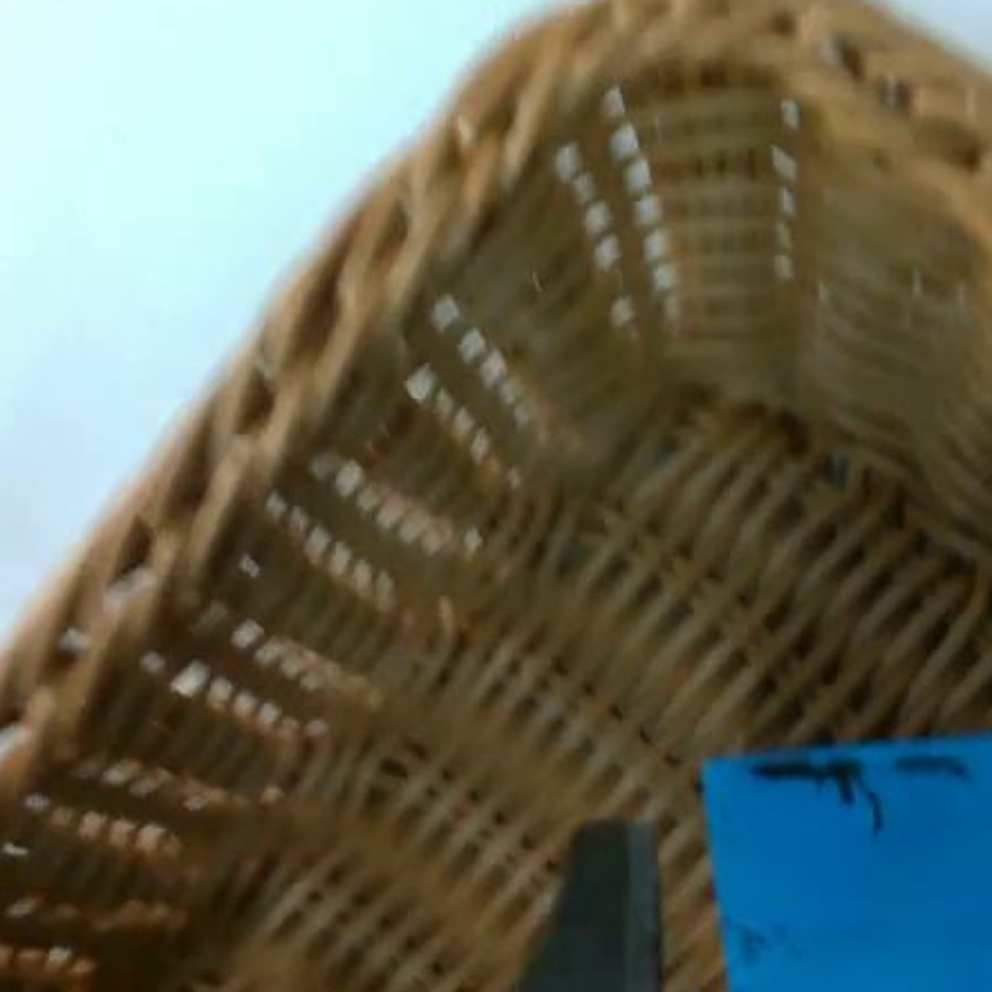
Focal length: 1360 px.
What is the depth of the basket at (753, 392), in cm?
19.4
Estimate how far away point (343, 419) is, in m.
0.171
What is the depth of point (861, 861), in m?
0.151
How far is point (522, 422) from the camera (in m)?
0.196
